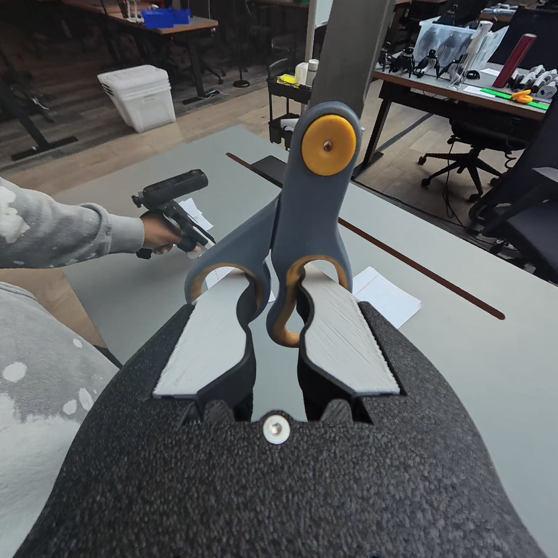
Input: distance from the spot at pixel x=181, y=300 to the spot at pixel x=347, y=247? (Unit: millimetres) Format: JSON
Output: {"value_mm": 405}
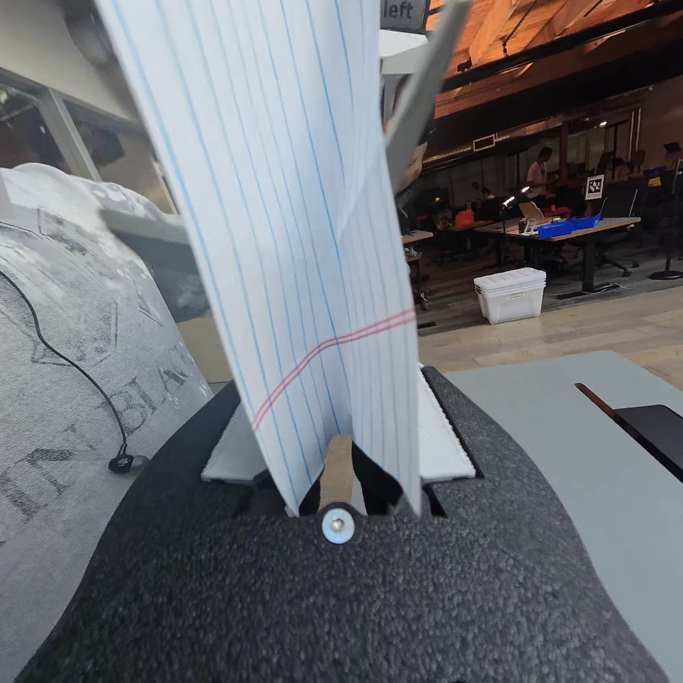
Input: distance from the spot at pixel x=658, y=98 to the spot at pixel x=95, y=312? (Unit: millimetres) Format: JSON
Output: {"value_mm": 8205}
